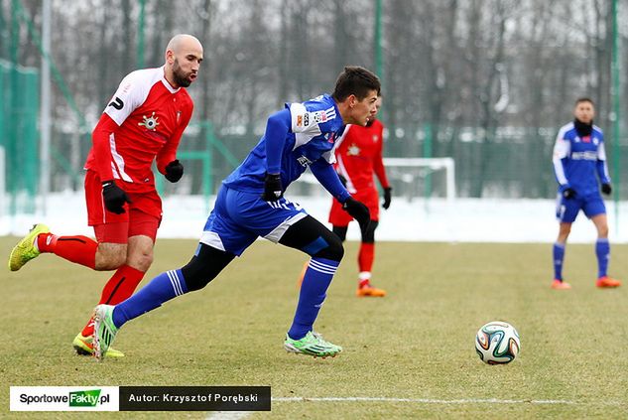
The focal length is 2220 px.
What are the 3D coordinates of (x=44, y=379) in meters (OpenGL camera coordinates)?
(-1.39, -0.87, -11.45)

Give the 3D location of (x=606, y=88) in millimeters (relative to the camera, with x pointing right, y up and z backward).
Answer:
(6016, 2488, -45687)

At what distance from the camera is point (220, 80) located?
154 feet

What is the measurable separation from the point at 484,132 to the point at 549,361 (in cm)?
3356

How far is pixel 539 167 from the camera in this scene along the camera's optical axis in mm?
46469

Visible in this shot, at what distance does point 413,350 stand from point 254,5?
33418 mm

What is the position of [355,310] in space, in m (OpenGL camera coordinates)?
(0.36, -0.86, -19.12)

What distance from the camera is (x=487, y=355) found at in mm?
12648

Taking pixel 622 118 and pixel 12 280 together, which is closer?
pixel 12 280

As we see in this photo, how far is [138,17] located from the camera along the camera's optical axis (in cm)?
4716

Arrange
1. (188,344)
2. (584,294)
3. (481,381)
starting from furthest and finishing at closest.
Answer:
(584,294) → (188,344) → (481,381)

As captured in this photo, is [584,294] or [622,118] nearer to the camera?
[584,294]

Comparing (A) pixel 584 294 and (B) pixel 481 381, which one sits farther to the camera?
(A) pixel 584 294

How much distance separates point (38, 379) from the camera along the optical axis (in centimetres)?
1145

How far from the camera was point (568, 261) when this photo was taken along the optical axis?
31625 mm

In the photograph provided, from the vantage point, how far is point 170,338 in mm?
15187

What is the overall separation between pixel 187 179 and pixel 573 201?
24.2m

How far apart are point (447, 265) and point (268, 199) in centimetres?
1770

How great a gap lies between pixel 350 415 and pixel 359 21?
36864 millimetres

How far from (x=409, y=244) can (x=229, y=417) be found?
30.5 meters

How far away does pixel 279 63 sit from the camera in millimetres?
47031

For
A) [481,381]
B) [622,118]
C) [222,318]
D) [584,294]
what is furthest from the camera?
[622,118]

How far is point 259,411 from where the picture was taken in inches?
386
